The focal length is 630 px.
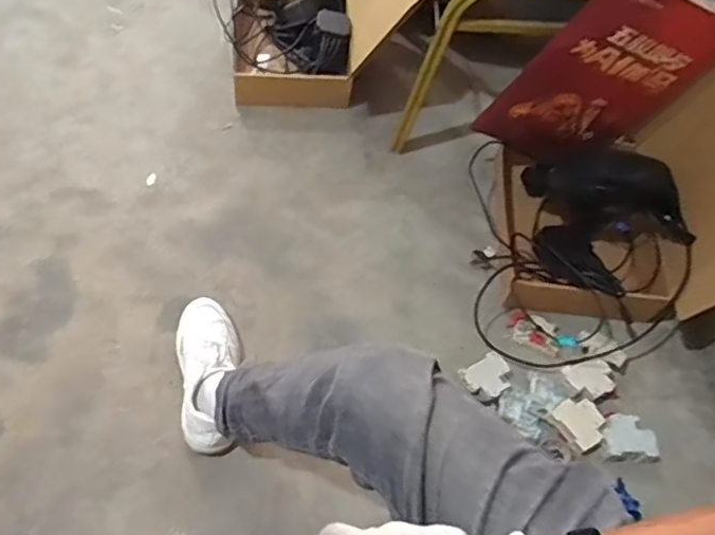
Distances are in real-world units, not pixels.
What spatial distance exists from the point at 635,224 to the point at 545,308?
0.798ft

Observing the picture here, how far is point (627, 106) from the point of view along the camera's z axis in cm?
118.7

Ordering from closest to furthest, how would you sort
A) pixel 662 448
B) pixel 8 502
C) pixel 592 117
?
1. pixel 8 502
2. pixel 662 448
3. pixel 592 117

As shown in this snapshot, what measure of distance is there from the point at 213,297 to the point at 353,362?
480mm

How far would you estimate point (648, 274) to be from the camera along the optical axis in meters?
1.210

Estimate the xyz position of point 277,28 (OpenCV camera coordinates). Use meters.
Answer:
(-0.185, -0.531, 1.402)

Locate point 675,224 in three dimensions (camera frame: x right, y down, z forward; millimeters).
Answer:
(519, -69, 1147)

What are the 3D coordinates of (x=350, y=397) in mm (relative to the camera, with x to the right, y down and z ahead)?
(-10, 134, 646)

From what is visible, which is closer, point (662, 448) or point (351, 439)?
point (351, 439)

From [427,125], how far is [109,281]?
2.535 feet

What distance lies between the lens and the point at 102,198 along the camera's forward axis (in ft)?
3.922

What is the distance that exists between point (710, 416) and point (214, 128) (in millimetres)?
1050

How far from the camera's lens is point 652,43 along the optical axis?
107.6cm

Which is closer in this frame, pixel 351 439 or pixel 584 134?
pixel 351 439

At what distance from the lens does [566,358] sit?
1.123m

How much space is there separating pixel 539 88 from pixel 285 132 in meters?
0.501

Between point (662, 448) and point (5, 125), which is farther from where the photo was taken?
point (5, 125)

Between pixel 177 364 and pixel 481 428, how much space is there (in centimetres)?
58.7

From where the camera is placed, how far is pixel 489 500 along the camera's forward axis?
54.4cm

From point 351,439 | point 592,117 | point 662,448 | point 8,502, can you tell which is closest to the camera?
point 351,439

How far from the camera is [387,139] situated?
4.433 ft

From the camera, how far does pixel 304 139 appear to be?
1.323 meters

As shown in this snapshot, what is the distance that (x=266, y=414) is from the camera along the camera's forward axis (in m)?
0.785
